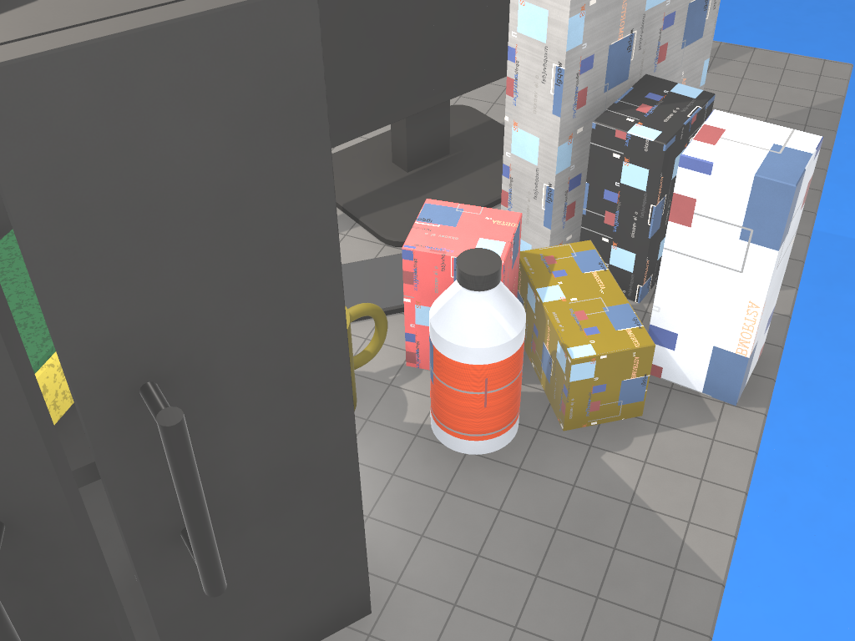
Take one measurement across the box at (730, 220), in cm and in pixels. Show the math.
Real span ≈ 21.0 cm
Opposite edges: (683, 386), (759, 121)
Span in the image = √((759 - 683)² + (386 - 121)²) = 276 px
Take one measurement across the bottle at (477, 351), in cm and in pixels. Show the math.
Real span ≈ 6.5 cm
Opposite edges: (429, 351), (523, 351)
Span in the image = 523 - 429 = 94 px
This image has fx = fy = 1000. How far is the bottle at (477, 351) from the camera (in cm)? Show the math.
Distance from the camera = focal length × real span / span in the image = 1000 × 6.5 / 94 = 69.1 cm
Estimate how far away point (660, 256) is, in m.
0.855
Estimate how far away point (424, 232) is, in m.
0.735
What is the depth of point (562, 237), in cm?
87.3
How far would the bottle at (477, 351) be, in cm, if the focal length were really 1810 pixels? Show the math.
Distance from the camera = focal length × real span / span in the image = 1810 × 6.5 / 94 = 125.2 cm
